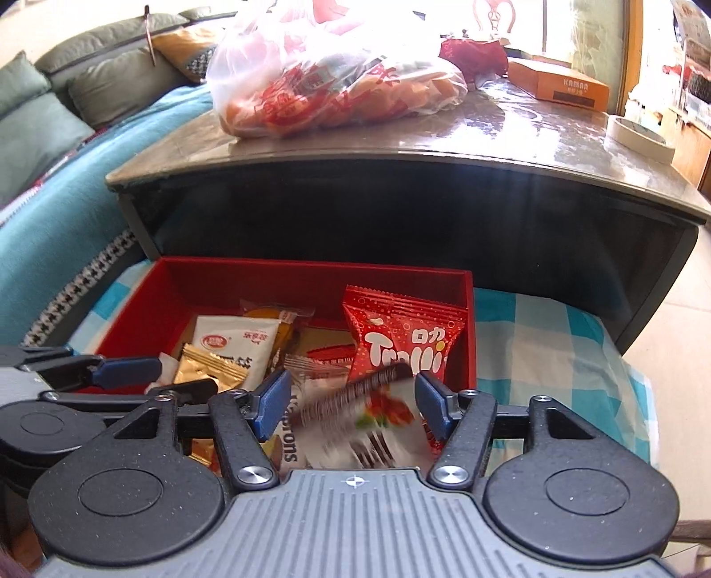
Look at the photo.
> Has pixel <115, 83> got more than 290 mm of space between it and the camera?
Yes.
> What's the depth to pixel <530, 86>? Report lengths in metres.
Roughly 0.350 m.
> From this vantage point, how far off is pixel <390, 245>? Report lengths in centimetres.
Roughly 28.3 cm.
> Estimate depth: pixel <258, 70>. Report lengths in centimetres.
Roughly 23.1 cm.
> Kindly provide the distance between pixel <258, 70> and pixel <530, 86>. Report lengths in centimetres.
Roughly 37.0 cm.
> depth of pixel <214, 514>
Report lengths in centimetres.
Roughly 4.3 cm.
